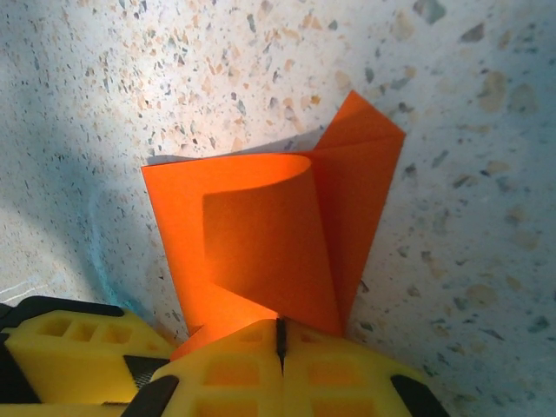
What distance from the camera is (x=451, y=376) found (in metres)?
0.068

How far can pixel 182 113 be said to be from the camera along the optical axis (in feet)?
0.304

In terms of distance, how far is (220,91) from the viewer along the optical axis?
82 millimetres

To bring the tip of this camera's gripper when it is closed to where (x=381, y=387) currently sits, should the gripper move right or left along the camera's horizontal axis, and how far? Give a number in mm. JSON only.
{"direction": "right", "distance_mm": 16}

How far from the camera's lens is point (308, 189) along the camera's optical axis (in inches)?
2.84

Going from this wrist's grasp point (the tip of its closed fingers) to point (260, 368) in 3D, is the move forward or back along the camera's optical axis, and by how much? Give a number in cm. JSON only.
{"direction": "back", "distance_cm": 2.7}

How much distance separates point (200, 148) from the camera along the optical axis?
0.093 m

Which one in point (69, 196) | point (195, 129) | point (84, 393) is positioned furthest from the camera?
point (69, 196)

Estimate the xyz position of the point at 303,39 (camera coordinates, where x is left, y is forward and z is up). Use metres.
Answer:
(-0.005, 0.065, 0.033)

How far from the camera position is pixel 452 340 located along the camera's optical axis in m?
0.065

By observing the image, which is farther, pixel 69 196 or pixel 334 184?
pixel 69 196

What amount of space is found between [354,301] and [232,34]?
0.214 ft

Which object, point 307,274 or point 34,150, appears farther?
point 34,150

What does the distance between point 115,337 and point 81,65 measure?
103mm

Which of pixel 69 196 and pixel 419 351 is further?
pixel 69 196

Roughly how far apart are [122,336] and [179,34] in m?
0.113

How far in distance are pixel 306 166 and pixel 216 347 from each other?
4.3 cm

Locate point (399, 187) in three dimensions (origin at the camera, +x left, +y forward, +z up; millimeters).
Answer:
(-22, 62, 5)

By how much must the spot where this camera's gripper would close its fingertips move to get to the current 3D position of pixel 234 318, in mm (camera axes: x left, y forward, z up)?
(15, 12, 2)

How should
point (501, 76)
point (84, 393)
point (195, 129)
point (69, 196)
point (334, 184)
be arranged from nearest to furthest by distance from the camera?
point (501, 76) → point (334, 184) → point (195, 129) → point (84, 393) → point (69, 196)

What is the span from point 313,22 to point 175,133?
5.2 centimetres

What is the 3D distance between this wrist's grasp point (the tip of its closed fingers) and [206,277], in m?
0.032

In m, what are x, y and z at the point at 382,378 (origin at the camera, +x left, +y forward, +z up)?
(-0.019, 0.061, -0.030)

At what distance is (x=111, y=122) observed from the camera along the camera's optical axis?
0.117m

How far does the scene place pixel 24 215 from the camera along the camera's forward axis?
0.715 feet

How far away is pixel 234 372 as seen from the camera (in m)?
0.071

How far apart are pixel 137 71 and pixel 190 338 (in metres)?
0.091
